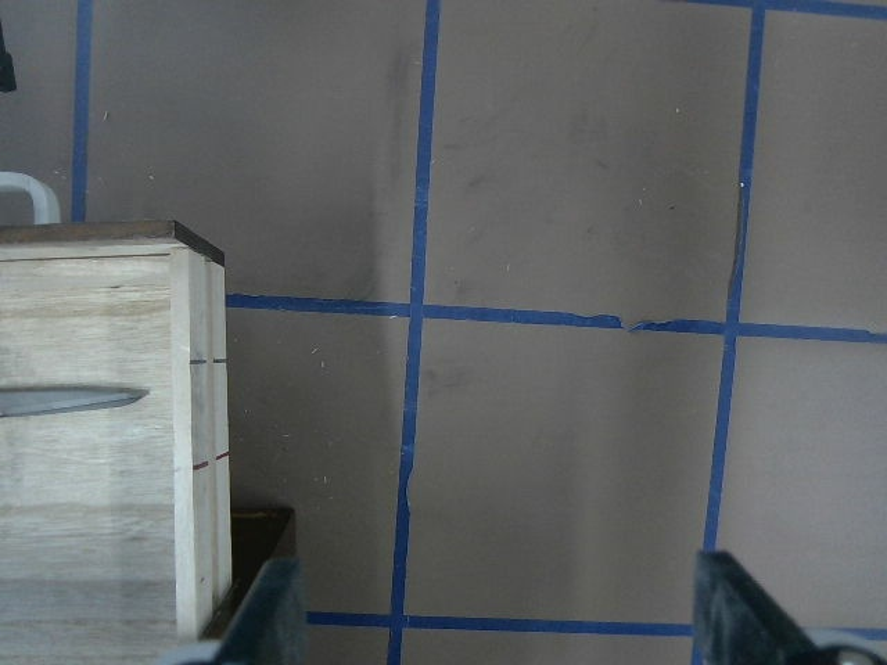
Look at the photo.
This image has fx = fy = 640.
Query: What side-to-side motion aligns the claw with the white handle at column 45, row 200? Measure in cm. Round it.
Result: 22 centimeters left.
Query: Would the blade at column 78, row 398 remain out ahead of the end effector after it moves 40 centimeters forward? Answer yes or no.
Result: No
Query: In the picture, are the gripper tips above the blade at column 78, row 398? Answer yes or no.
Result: No.
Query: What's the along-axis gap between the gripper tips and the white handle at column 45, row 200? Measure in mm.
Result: 178 millimeters.
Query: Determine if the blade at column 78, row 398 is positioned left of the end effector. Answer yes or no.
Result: Yes
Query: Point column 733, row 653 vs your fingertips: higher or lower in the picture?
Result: Lower.
